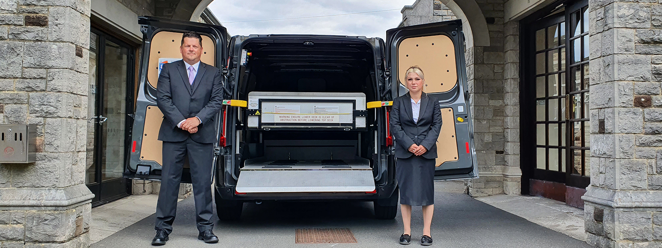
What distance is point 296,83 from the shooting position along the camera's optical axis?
21.6 feet

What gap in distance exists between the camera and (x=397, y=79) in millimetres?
4734

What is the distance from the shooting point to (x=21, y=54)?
12.1ft

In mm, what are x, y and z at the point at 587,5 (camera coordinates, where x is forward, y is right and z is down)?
(6215, 3206, -1483)

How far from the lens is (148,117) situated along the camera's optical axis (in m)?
4.51

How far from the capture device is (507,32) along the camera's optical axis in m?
7.80

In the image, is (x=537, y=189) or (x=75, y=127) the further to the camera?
(x=537, y=189)

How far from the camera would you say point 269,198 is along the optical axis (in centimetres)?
452

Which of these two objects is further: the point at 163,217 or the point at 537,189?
the point at 537,189

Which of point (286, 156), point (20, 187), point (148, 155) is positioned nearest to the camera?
point (20, 187)

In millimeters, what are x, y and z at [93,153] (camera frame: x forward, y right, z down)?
(6320, -3018, 382)

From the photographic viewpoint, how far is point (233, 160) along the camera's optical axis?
4680mm

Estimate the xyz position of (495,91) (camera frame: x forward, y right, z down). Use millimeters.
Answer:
(7820, 2595, -518)

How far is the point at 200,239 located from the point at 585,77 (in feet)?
16.8

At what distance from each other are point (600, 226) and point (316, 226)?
8.41 feet

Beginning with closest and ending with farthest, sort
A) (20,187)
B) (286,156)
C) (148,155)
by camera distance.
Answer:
(20,187) < (148,155) < (286,156)

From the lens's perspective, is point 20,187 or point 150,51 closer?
point 20,187

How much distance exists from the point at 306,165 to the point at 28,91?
2557mm

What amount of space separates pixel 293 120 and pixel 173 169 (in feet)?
4.06

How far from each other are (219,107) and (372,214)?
2459 mm

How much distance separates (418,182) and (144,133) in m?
2.47

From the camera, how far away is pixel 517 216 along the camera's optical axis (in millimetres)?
5871

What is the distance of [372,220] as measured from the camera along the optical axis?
5430 millimetres
